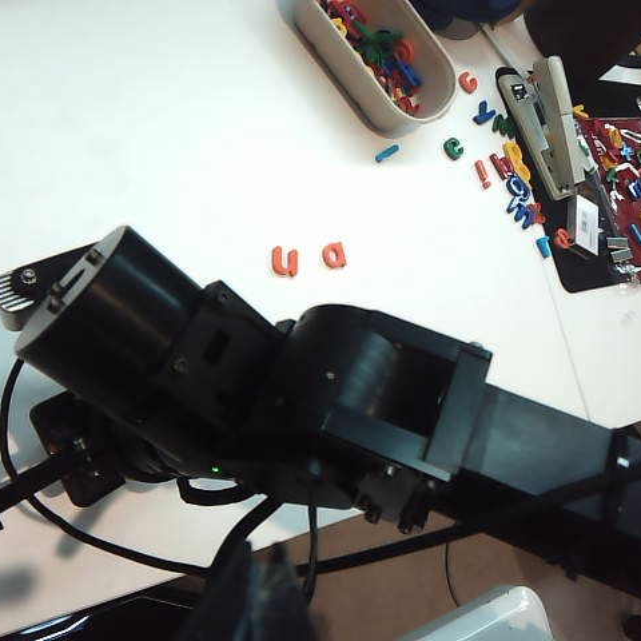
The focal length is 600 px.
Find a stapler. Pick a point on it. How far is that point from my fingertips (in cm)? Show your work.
Where the fingertips would meet: pixel (259, 565), depth ≈ 9.5 cm
Stapler: pixel (540, 106), depth ≈ 72.2 cm
Forward = object depth - fingertip depth = 72.2 - 9.5 = 62.7 cm
Right of the fingertips ≈ 27.2 cm
Down from the fingertips ≈ -29.4 cm
Total distance = √(forward² + right² + down²) = √(62.7² + 27.2² + (-29.4)²) = 74.4 cm
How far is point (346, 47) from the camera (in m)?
0.556
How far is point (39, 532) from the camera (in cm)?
37.6
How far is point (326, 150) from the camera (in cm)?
57.3
